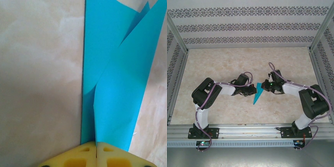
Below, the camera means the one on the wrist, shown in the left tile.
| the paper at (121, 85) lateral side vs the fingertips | Right |
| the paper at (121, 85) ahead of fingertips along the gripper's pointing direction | 0.025 m |
